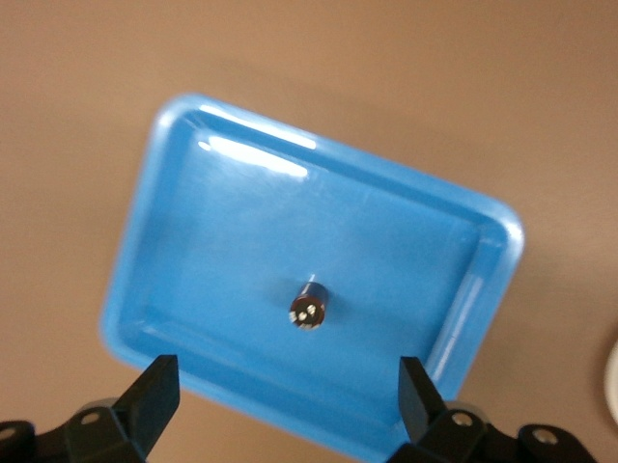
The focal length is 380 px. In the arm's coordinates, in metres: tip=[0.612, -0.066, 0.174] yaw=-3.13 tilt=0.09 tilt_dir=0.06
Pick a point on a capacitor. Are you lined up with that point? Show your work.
Capacitor: pixel (307, 309)
Where the gripper would land: (317, 290)
Error right in the image: about -0.007 m
Error up in the image: about -0.012 m
Image right, in the arm's axes = (cos(yaw), sin(yaw)) = (cos(-3.13), sin(-3.13)) = (-1.000, -0.012)
Image up, in the arm's axes = (-sin(yaw), cos(yaw)) = (0.012, -1.000)
Move = error right * image right + error up * image up = -0.007 * (-1.000, -0.012) + (-0.012) * (0.012, -1.000) = (0.007, 0.012) m
Target = tip + move = (0.612, -0.066) + (0.007, 0.012) = (0.619, -0.054) m
Distance to move = sqrt(0.007^2 + 0.012^2) = 0.014 m
Lined up (within 0.02 m)? 0.014 < 0.02, so yes
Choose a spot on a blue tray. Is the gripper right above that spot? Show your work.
Blue tray: pixel (254, 206)
Where the gripper would land: (317, 290)
Error right in the image: about -0.060 m
Error up in the image: about 0.072 m
Image right, in the arm's axes = (cos(yaw), sin(yaw)) = (cos(-3.13), sin(-3.13)) = (-1.000, -0.012)
Image up, in the arm's axes = (-sin(yaw), cos(yaw)) = (0.012, -1.000)
Move = error right * image right + error up * image up = -0.060 * (-1.000, -0.012) + 0.072 * (0.012, -1.000) = (0.061, -0.071) m
Target = tip + move = (0.612, -0.066) + (0.061, -0.071) = (0.673, -0.137) m
Distance to move = sqrt(0.061^2 + (-0.071)^2) = 0.094 m
Lined up (within 0.02 m)? 0.094 >= 0.02, so no
